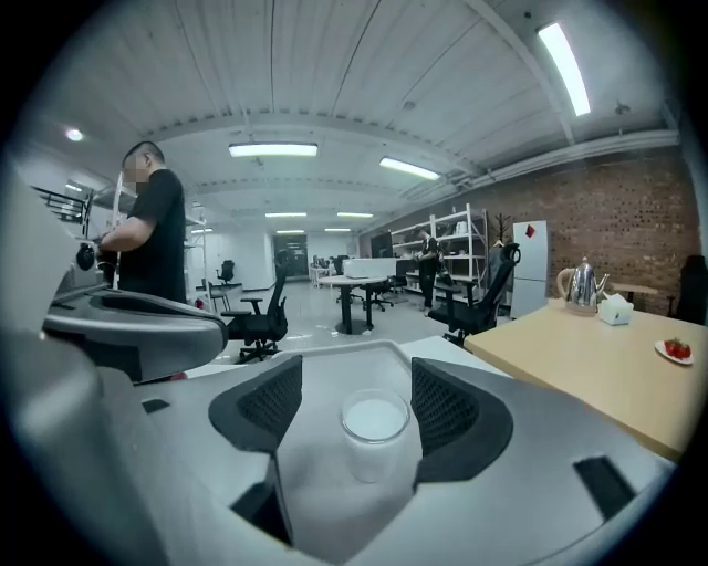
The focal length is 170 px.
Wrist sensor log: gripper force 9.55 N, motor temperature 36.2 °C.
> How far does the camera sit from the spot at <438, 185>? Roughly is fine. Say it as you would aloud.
Three hundred sixteen centimetres
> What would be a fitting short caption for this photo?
Robot gripper at work in an office
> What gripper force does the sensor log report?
9.55 N
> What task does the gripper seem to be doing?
It seems to be grasping or placing a clear cup of white liquid.
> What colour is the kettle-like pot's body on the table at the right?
Silver
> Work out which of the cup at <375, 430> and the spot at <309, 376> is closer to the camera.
The cup at <375, 430>
